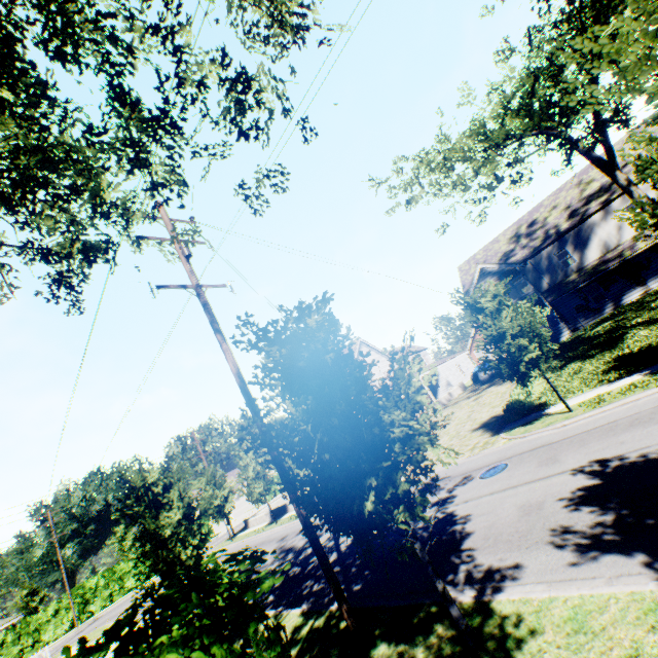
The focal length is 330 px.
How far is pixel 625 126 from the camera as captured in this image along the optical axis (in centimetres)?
1352

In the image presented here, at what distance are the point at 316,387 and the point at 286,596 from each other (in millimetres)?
10095

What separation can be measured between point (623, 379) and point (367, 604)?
42.6 feet

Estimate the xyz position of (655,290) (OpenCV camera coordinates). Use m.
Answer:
(22.45, -2.65, 22.62)

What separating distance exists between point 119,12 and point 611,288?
103 ft

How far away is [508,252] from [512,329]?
20.7 meters

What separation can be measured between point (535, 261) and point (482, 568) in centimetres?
2710

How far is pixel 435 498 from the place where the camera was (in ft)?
40.5

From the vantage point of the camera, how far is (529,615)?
4969 mm

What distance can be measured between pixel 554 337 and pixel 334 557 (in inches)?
945

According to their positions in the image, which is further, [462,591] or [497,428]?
[497,428]

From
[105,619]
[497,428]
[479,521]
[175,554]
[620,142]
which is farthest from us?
[105,619]

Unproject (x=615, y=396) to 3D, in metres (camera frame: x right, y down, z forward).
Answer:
(10.25, 2.41, 11.77)

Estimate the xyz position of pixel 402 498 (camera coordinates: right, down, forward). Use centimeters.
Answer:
(121, 278, 541)

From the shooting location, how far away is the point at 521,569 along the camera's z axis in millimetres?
6211

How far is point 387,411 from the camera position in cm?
484

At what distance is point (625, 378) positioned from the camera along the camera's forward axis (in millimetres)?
13195

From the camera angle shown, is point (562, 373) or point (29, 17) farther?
point (562, 373)

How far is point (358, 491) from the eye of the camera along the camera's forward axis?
188 inches

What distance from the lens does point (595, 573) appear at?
5.21 metres

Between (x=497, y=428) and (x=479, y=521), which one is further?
(x=497, y=428)

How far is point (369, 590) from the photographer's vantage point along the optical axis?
855cm

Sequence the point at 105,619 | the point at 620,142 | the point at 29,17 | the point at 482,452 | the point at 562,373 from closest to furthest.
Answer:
the point at 29,17
the point at 482,452
the point at 562,373
the point at 620,142
the point at 105,619
